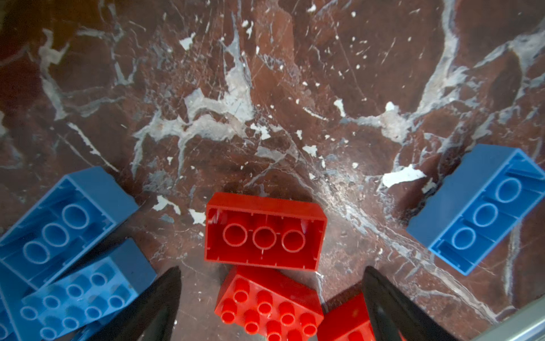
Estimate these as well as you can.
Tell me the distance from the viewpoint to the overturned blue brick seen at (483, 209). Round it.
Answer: 11 cm
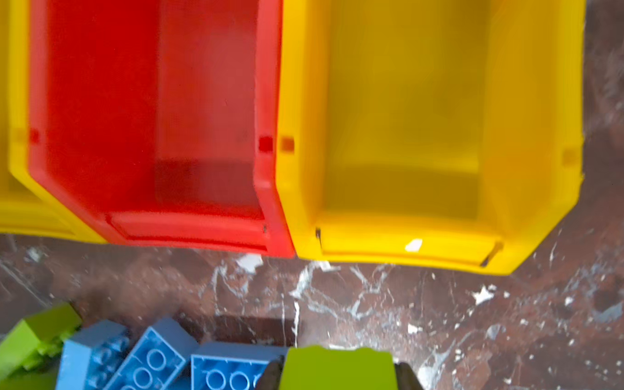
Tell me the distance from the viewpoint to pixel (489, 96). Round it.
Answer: 18 cm
